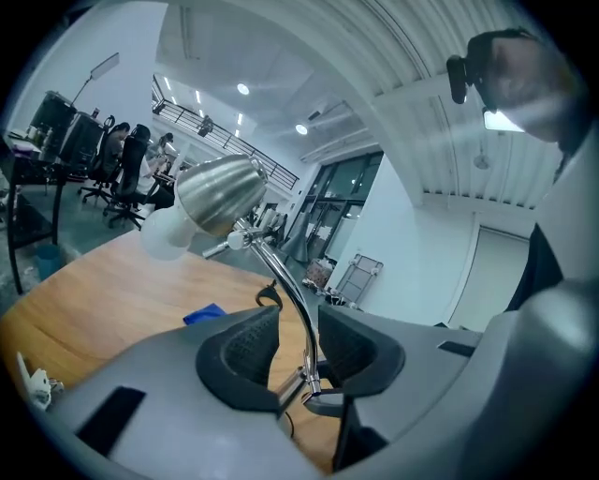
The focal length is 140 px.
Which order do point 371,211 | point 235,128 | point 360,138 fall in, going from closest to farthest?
point 371,211, point 360,138, point 235,128

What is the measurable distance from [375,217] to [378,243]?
1.967 ft

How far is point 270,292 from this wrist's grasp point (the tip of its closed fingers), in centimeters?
69.2

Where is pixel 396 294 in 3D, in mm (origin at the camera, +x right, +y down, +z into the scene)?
(1559, 921, 1933)

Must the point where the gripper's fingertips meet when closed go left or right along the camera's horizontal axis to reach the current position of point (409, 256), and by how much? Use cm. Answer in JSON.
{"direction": "right", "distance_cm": 181.8}

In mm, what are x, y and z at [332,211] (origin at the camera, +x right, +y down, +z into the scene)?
(1042, -841, 4369)

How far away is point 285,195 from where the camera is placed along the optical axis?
595.8cm

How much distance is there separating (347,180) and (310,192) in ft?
5.747

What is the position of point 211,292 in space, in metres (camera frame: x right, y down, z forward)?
(-0.368, 0.229, 0.508)

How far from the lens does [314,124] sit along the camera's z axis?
13.686 feet

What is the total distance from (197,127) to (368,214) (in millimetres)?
6651

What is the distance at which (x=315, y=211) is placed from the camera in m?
4.981

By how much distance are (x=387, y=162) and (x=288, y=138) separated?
4.262m

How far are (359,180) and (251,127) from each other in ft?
15.856

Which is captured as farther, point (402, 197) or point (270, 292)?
point (402, 197)

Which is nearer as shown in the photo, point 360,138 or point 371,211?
point 371,211

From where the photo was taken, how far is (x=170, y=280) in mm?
418

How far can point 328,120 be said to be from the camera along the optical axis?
12.438ft

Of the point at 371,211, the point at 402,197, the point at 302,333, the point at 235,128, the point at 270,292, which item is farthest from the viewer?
the point at 235,128

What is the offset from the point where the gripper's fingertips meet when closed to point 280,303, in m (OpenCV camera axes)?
(-0.108, 0.281, 0.569)

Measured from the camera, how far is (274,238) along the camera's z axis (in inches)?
212.44

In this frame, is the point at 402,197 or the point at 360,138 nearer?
the point at 402,197

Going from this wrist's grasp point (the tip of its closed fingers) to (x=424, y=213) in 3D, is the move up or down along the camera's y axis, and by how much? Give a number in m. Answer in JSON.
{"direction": "up", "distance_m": 0.487}

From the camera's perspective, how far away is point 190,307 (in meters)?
0.371

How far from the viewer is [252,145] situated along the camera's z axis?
509.7 centimetres

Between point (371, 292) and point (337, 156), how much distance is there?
186.88 inches

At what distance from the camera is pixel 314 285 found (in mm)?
2717
